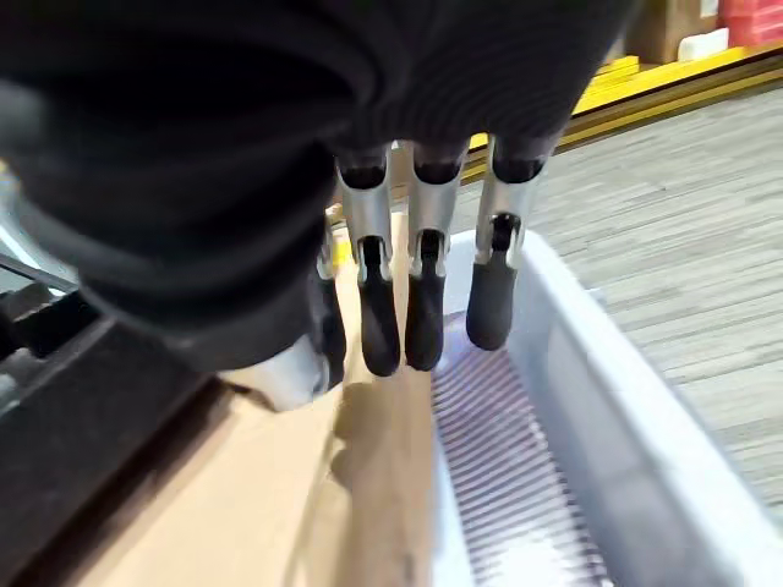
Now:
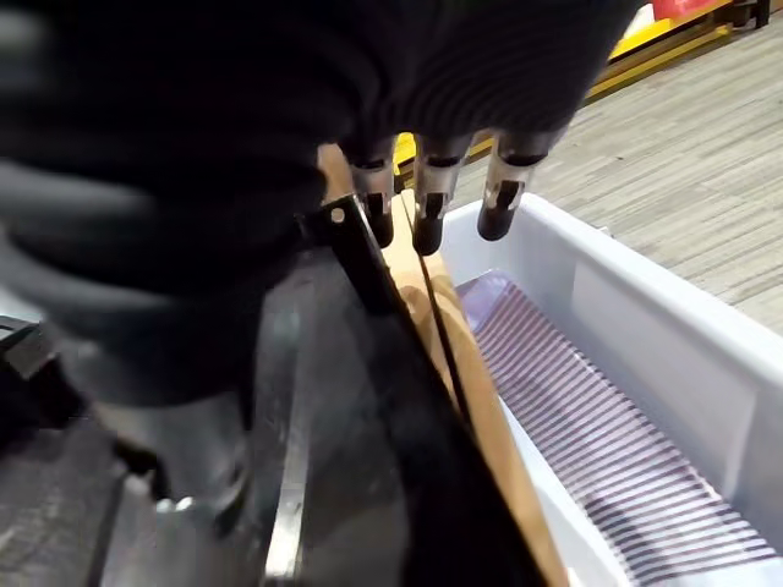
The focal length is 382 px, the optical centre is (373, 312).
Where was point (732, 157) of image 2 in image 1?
[782, 206]
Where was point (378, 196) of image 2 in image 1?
moved
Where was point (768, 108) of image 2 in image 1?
out of view
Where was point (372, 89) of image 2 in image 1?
on the gripper
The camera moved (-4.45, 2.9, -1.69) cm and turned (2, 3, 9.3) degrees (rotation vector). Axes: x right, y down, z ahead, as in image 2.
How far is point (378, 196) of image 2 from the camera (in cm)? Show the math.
Same point in image 1: it moved, so can't triangulate
Estimated depth ≈ 15.0 cm
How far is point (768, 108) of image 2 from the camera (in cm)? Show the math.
Same point in image 1: out of view, so can't triangulate
Estimated depth ≈ 106.8 cm
